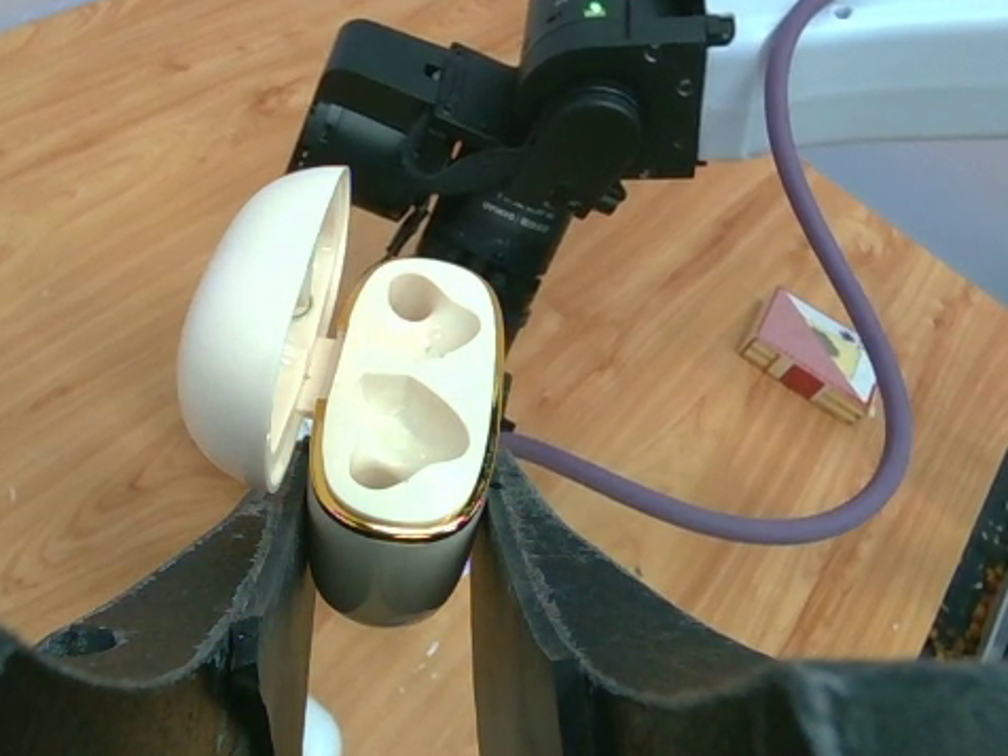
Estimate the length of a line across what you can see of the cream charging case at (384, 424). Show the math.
Real span: about 4.2 cm
Edge pixels: (204, 279), (484, 505)
Span in pixels = sqrt((484 - 204)^2 + (505 - 279)^2) = 360 px
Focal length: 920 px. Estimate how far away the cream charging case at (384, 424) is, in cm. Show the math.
Depth = focal length * real span / span in pixels = 920 * 4.2 / 360 = 10.7 cm
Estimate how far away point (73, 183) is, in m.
0.569
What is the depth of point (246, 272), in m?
0.106
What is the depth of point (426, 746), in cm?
42.9
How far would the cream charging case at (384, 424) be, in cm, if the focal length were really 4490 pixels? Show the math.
Depth = focal length * real span / span in pixels = 4490 * 4.2 / 360 = 52.4 cm
